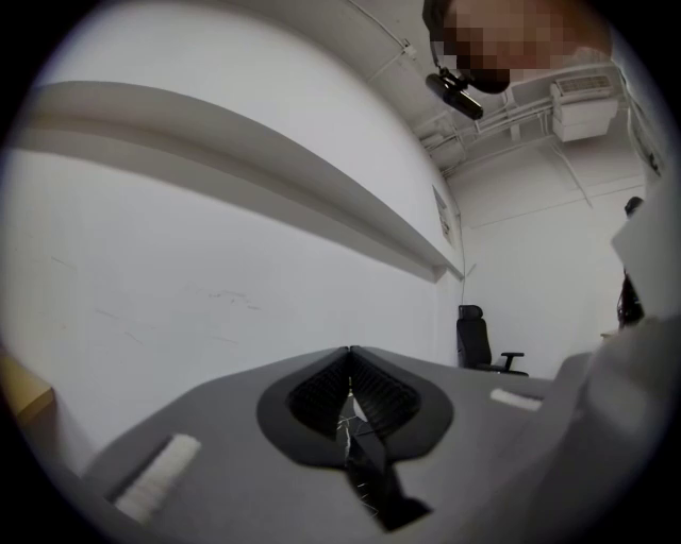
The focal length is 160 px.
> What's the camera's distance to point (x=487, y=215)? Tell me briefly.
Point (x=487, y=215) appears at a camera distance of 1532 millimeters.
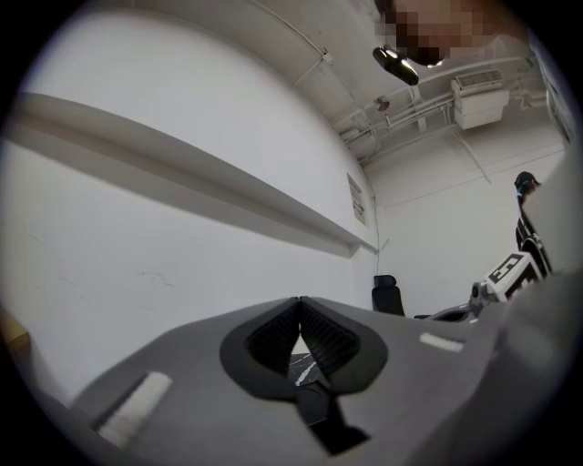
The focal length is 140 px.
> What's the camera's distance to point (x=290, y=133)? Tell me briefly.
Point (x=290, y=133) appears at a camera distance of 758 millimeters.
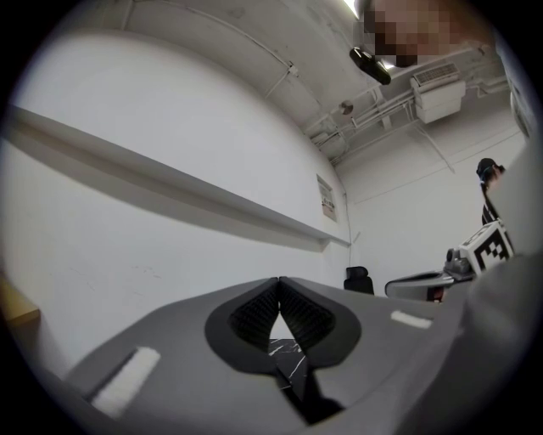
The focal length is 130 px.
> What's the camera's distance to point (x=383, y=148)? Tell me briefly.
Point (x=383, y=148) appears at a camera distance of 1642 millimeters.
